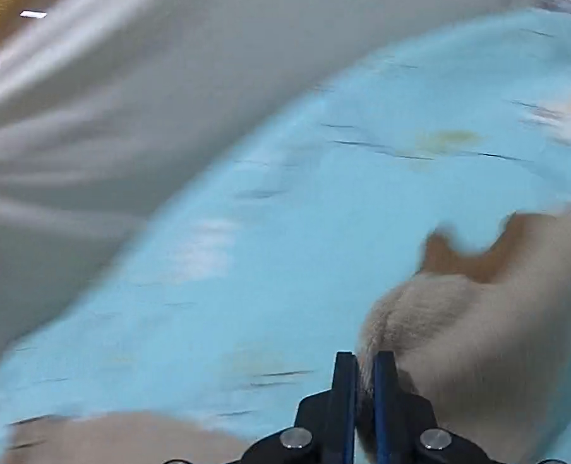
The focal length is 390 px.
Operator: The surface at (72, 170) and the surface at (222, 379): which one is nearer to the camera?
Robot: The surface at (222, 379).
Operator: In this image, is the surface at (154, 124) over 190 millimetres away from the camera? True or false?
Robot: True.
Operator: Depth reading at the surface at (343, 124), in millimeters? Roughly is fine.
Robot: 357 millimetres.
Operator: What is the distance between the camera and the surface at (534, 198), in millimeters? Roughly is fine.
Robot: 225 millimetres.
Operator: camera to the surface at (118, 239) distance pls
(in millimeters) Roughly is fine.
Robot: 438 millimetres.
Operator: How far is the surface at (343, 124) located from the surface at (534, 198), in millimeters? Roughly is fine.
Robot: 190 millimetres.
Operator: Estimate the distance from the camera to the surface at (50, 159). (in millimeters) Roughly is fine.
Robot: 393 millimetres.
